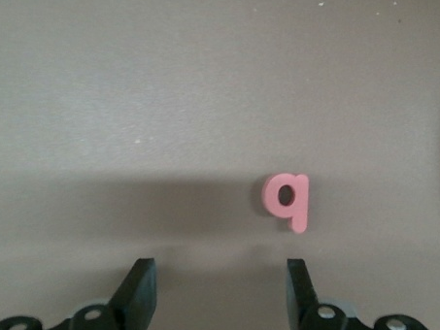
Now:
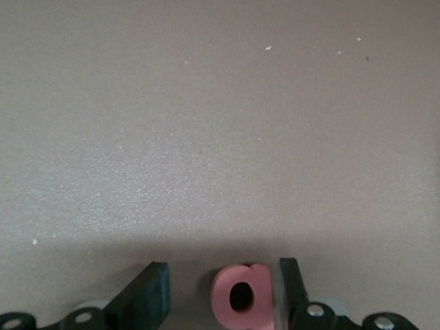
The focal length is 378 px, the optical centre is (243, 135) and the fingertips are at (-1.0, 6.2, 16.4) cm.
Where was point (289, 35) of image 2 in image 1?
out of view
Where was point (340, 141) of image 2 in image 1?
[368, 87]
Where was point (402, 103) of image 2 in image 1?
[422, 61]
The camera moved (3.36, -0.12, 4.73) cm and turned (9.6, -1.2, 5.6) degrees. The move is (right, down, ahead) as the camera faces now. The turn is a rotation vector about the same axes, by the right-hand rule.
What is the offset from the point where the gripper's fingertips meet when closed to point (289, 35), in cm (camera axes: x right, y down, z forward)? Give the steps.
Match in image 1: out of view, so can't triangulate
Depth by eye ≈ 19.7 cm
Right of the camera = (x − centre x) × depth / focal length = (289 − 243) × 19.7 / 378 = 2.4 cm
Down from the camera = (y − centre y) × depth / focal length = (35 − 135) × 19.7 / 378 = -5.2 cm
From the fingertips = (right, down, depth) − fingertips = (2.4, -5.2, 19.7) − (-1.0, 6.2, 16.4) = (3.4, -11.4, 3.3) cm
If I closed now, would that point be between the fingertips? no
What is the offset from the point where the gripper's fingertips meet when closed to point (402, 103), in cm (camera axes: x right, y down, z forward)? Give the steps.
Match in image 1: (422, 61)
Lens distortion: small
Without the rotation = (422, 61) rotated by (-9.6, 1.2, -5.6) degrees = (423, 108)
Disparity in x = 423 − 402 = 21 px
Pixels from centre = 423 − 243 = 180 px
Depth = (focal length × move right − pixels from centre × move ahead) / disparity = (378 × 3.36 − 180 × 4.73) / 21 = (1270.08 − 851.4) / 21 = 418.68 / 21 = 19.9 cm
Right of the camera = (x − centre x) × depth / focal length = (402 − 243) × 19.9 / 378 = 8.4 cm
Down from the camera = (y − centre y) × depth / focal length = (103 − 135) × 19.9 / 378 = -1.7 cm
From the fingertips = (right, down, depth) − fingertips = (8.4, -1.7, 19.9) − (-1.0, 6.2, 16.4) = (9.4, -7.9, 3.5) cm
If I closed now, would that point be between the fingertips? no
